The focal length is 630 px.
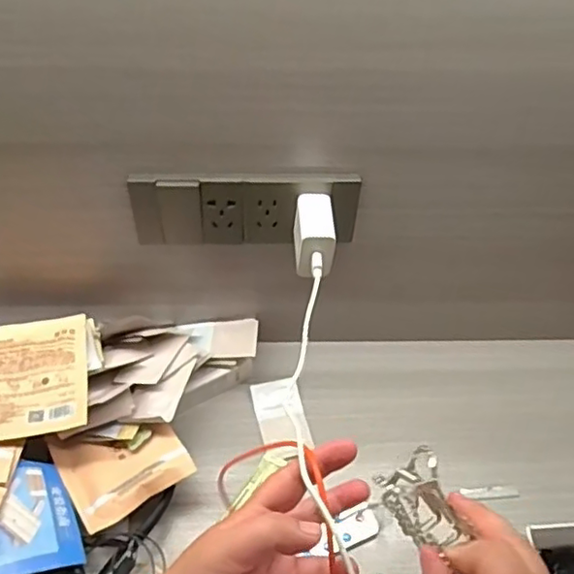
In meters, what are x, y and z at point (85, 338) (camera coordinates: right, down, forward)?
(-0.194, 0.050, 0.605)

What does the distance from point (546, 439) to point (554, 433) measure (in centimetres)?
1.3

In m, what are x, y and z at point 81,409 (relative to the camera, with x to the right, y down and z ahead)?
(-0.182, 0.109, 0.552)

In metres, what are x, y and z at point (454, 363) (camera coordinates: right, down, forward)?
(0.185, 0.085, 0.694)

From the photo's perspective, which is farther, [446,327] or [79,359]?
[446,327]

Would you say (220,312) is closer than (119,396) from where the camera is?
No

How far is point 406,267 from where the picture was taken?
65.5cm

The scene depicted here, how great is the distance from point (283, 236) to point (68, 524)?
1.028 feet

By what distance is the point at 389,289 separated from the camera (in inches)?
26.18

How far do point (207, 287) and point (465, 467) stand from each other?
0.325 metres

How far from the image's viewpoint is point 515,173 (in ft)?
1.985

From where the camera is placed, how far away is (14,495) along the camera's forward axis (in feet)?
1.706

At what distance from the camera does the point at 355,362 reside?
67.9 centimetres

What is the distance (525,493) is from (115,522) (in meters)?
0.394

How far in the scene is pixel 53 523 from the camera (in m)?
0.518

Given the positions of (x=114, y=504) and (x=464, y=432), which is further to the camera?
(x=464, y=432)

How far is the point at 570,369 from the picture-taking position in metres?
0.709

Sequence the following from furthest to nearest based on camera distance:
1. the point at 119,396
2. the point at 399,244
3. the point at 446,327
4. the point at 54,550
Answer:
the point at 446,327 > the point at 399,244 > the point at 119,396 > the point at 54,550

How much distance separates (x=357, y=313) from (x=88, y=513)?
32.8cm

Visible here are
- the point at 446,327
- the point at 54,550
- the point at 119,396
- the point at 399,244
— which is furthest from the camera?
the point at 446,327

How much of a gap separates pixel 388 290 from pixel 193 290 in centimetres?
20.7

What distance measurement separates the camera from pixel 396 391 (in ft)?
2.196

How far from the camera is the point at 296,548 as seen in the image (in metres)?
0.326
